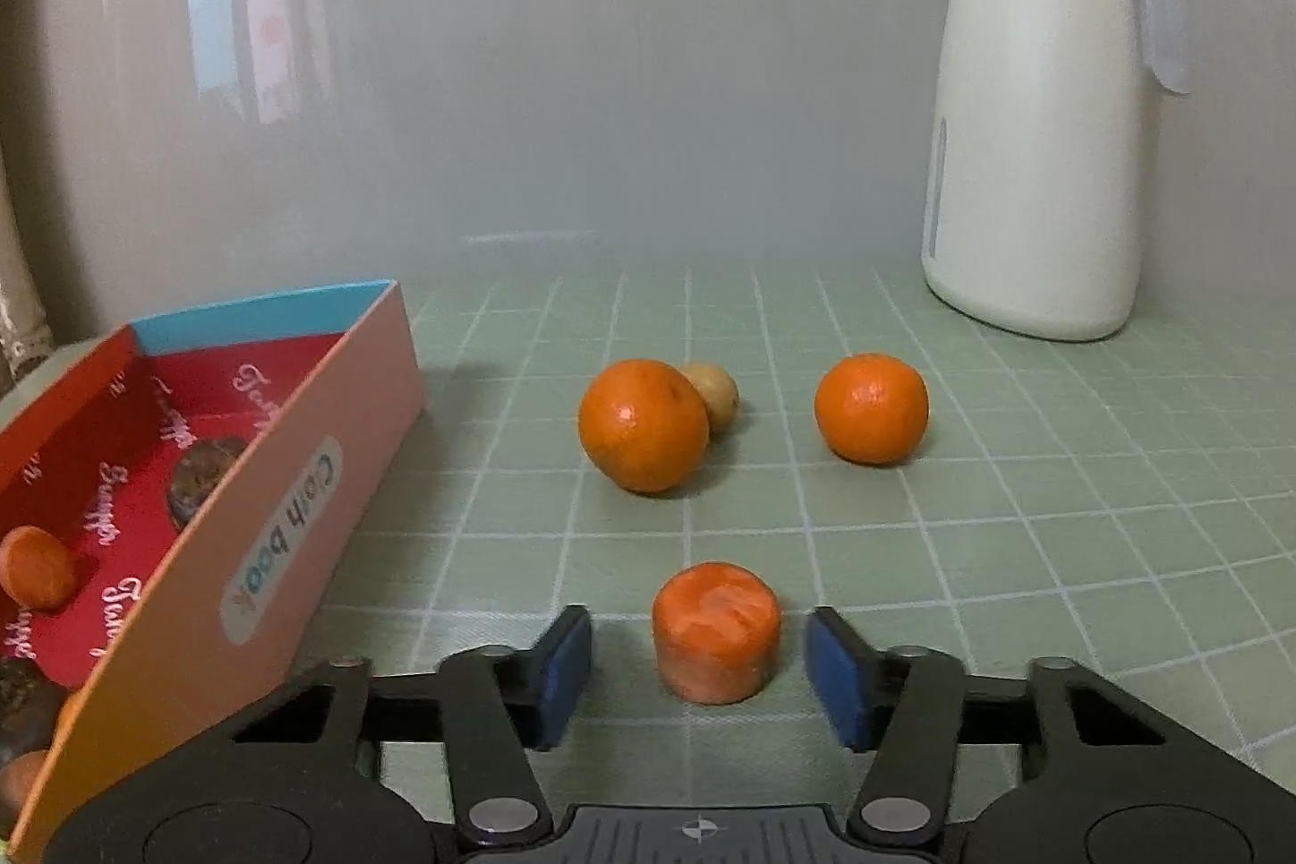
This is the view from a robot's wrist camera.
Starting at the middle of the photo, does the path to the open red-lined box at x=281, y=506 head towards or away from the left border?

towards

Would the open red-lined box at x=281, y=506 mostly fit inside a crop of the image's left half?

yes

